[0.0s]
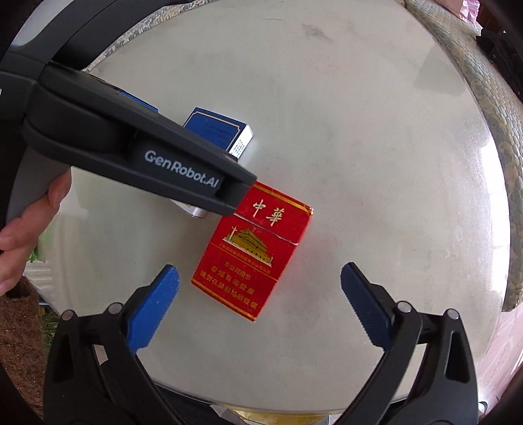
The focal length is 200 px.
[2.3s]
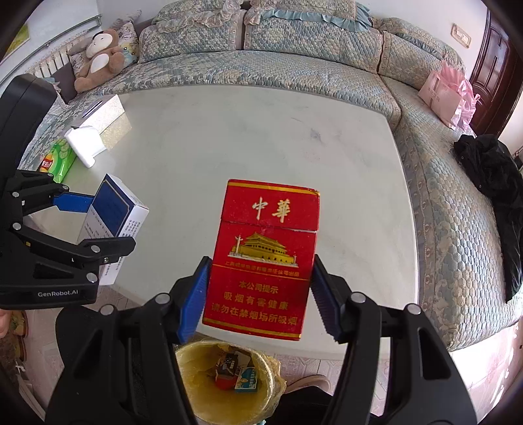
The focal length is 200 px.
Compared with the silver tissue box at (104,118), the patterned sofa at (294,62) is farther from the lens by 41.9 centimetres.
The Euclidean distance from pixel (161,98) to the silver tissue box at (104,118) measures 22.4 centimetres.
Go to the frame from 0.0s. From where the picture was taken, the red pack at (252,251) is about 13.3 centimetres away.
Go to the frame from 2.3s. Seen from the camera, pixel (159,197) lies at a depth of 35.8 centimetres.
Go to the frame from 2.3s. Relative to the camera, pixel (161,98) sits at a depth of 57.8 centimetres.
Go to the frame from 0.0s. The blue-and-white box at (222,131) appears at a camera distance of 15.4 centimetres.
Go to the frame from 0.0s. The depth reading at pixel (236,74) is 18.7 centimetres.
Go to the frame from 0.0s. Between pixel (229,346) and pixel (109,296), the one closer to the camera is pixel (229,346).
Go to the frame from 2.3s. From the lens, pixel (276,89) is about 57.4 centimetres away.
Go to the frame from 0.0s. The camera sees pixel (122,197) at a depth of 19.5 centimetres.
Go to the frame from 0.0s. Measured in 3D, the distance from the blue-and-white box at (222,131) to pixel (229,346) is 18.6 centimetres.
